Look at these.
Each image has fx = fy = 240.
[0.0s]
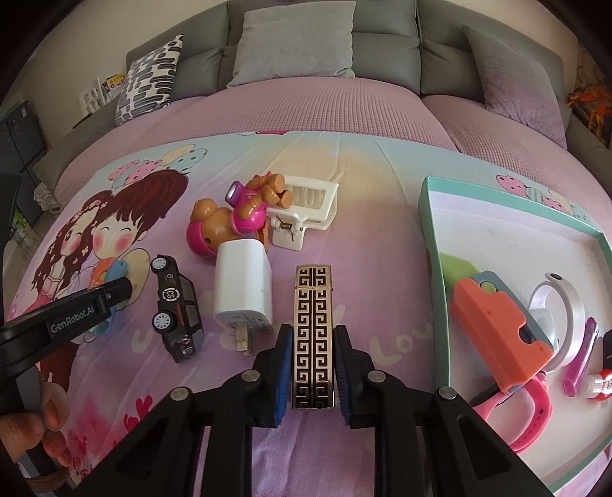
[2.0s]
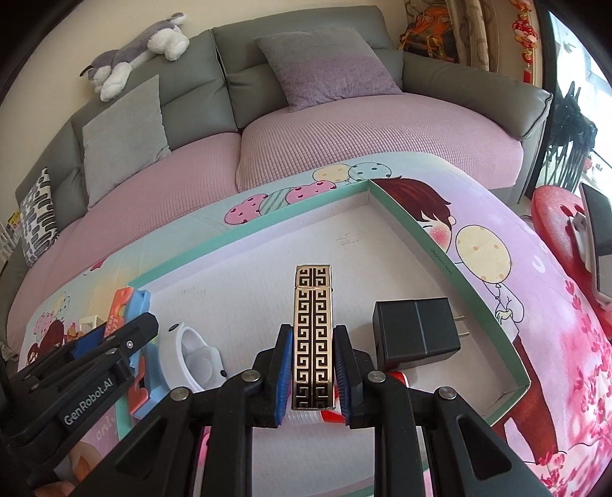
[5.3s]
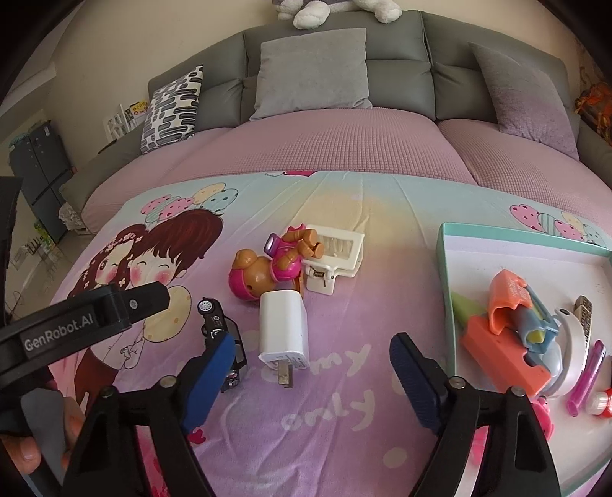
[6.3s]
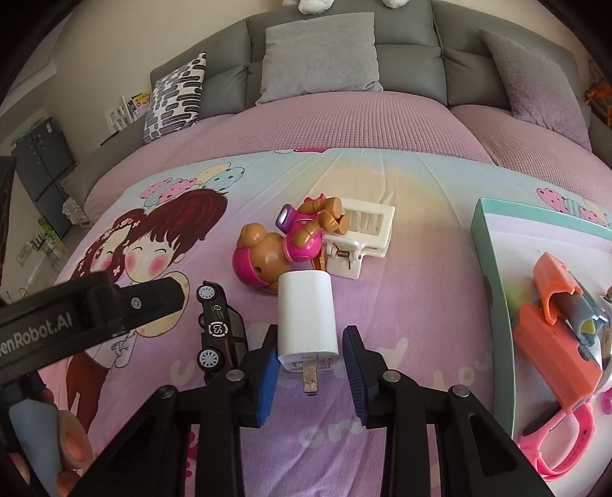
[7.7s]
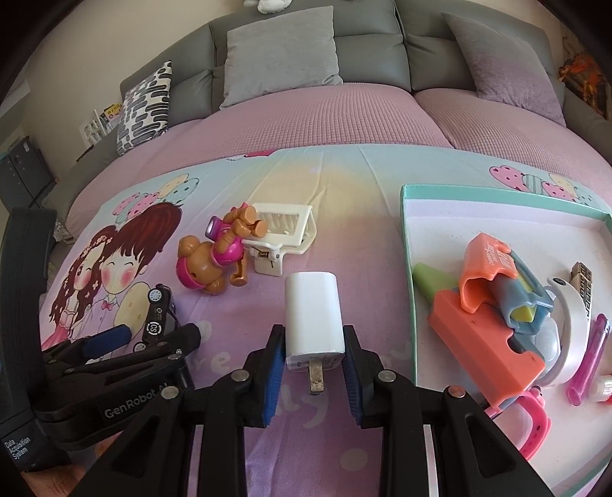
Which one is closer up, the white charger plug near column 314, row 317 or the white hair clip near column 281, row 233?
The white charger plug.
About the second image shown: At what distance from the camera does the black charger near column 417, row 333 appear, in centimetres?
12.5 centimeters.
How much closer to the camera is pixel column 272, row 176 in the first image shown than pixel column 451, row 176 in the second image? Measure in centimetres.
12.1 centimeters.
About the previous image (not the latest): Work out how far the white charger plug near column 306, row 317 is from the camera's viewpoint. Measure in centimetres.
10.3 centimeters.
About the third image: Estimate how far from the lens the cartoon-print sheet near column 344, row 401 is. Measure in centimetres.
13.1 centimeters.
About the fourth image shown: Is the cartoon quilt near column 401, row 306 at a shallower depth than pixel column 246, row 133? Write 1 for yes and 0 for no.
1
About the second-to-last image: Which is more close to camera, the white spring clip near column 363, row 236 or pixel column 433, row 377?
Pixel column 433, row 377.
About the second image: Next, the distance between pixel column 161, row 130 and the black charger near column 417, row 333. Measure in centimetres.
89.2 centimeters.
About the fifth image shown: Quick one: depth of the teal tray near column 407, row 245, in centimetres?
12.4 centimeters.
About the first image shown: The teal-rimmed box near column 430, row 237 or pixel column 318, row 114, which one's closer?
The teal-rimmed box near column 430, row 237.
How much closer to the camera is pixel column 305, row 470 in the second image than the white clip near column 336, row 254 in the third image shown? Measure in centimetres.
7.1 centimeters.
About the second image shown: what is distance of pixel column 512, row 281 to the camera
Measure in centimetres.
14.8 centimeters.
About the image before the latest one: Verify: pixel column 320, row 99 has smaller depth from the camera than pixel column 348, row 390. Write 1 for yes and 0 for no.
0
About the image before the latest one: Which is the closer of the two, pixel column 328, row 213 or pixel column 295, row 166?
Pixel column 328, row 213.
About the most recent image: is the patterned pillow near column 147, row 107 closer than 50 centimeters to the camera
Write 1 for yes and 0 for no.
0
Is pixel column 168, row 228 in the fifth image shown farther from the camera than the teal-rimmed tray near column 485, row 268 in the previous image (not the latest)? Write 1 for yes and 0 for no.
1
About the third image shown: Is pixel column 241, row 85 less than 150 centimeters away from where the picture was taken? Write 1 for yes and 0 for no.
1
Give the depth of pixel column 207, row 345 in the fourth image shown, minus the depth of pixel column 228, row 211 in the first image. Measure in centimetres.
-3.7 centimeters.
